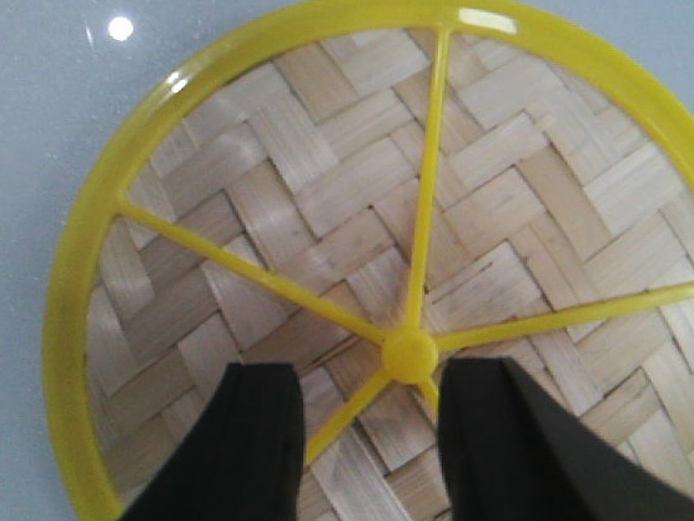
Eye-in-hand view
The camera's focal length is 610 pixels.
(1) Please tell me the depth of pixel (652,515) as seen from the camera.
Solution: 6.9 centimetres
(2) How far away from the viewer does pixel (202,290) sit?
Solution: 17.8 centimetres
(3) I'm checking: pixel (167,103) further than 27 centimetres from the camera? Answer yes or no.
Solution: No
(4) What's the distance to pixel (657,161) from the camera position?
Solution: 18.0 centimetres
